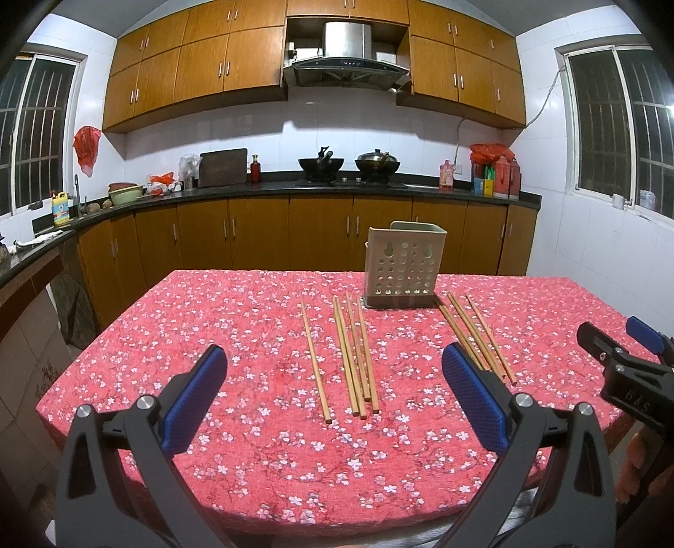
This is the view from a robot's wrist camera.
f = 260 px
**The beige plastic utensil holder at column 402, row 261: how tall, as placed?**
Its top is 5.5 inches up.

